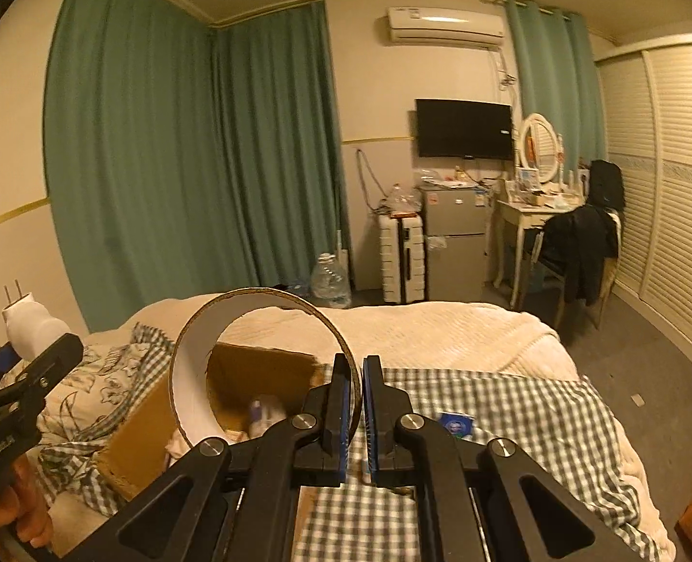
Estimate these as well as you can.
[request] What's the range from the camera to the bed at (452, 329) in meters?
[reply] 0.61
[request] More than 0.3 m between the camera and the point at (188, 401)? Answer yes or no.
[reply] no
[request] Between the point at (270, 482) and the point at (607, 276), which is nearer the lens?
[reply] point at (270, 482)
[request] I'd like to know the distance between the bed at (452, 329) and the point at (501, 185). Answer in meters.
[reply] 1.76
[request] closest to cam between the point at (463, 115) and the point at (268, 181)?
[reply] point at (463, 115)
[request] Quick one: depth of the point at (541, 91) in meters?
[reply] 1.55
[request] Depth estimate for the point at (501, 185), please. Answer in meters.
[reply] 1.88
[request] How far do you reckon the point at (463, 115) is from the point at (607, 276) in meters?
[reply] 1.41
